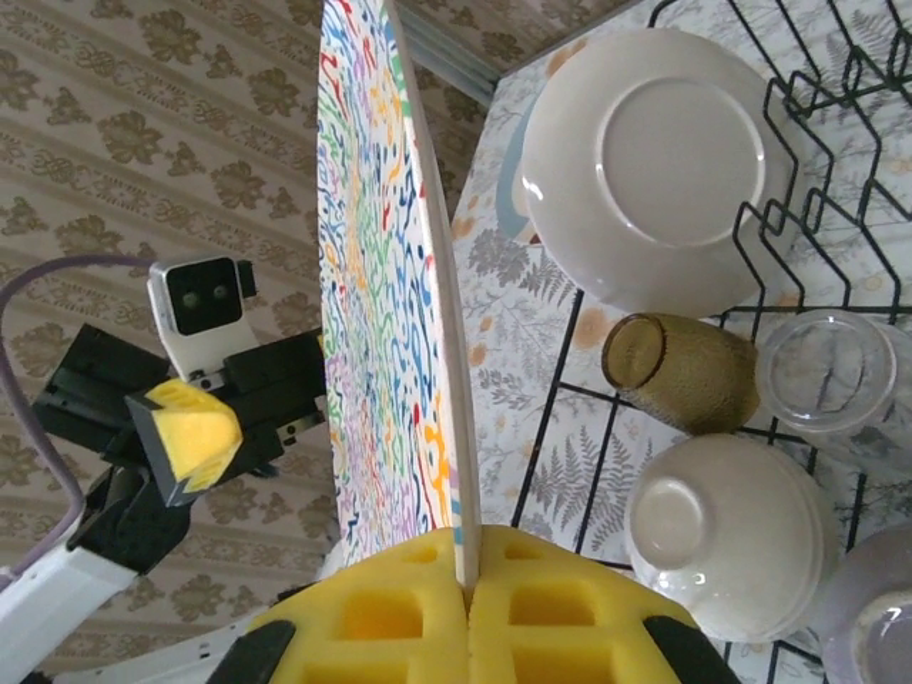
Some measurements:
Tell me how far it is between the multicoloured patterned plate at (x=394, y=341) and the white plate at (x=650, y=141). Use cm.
27.0cm.

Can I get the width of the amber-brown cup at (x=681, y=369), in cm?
6.2cm.

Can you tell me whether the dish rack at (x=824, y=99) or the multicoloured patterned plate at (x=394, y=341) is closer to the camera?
The multicoloured patterned plate.

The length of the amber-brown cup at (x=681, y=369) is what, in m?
0.097m.

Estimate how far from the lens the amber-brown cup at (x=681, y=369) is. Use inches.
12.3in.

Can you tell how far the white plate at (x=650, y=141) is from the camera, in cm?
34.8cm.

